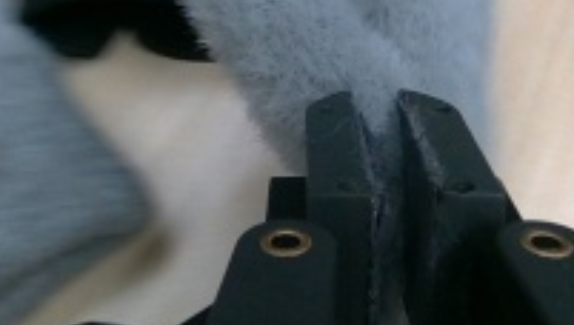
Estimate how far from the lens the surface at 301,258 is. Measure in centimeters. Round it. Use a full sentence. The surface at 301,258 lies at roughly 7 cm from the camera.
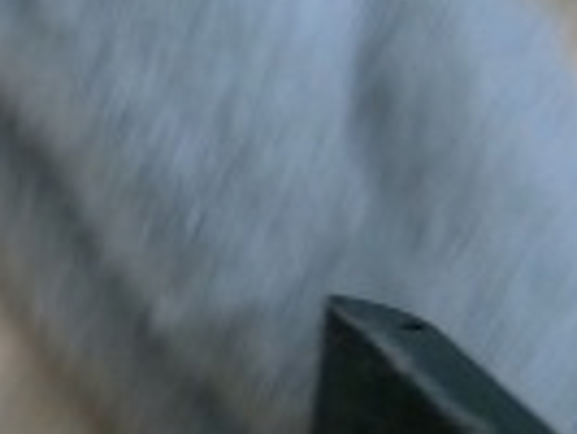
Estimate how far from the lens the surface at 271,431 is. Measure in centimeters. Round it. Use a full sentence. The surface at 271,431 lies at roughly 14 cm from the camera.
